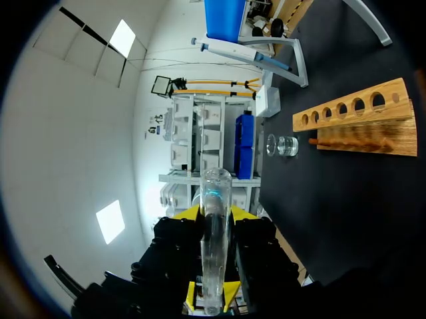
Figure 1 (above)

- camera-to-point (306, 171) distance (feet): 1
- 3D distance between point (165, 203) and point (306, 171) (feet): 7
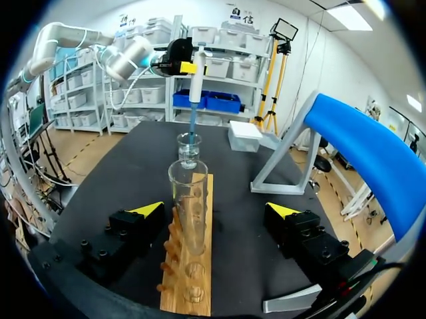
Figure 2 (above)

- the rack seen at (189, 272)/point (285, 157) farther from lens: point (285, 157)
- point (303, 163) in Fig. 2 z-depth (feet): 6
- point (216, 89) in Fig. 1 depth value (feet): 7
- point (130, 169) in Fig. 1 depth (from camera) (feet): 8
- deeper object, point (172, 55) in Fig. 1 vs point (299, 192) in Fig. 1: point (172, 55) in Fig. 1
